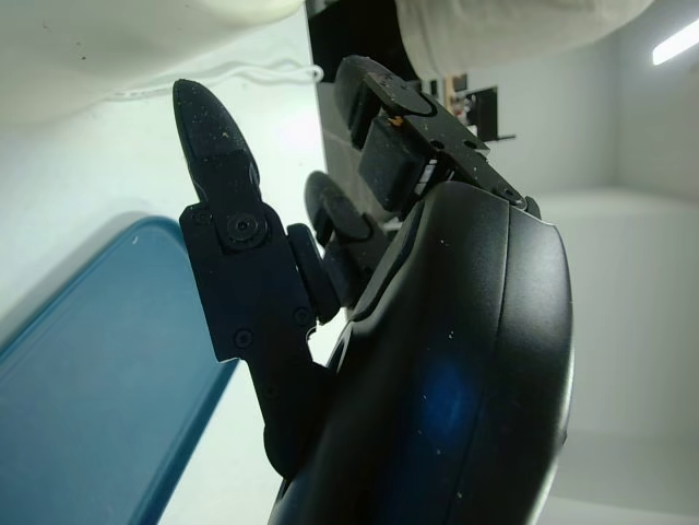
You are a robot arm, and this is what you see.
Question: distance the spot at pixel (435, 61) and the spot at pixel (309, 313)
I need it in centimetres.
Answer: 105.9 cm

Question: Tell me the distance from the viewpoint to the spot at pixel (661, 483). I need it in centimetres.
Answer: 301.9 cm

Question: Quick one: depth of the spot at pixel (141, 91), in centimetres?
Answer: 25.2 cm

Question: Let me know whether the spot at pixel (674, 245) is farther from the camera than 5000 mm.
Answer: no

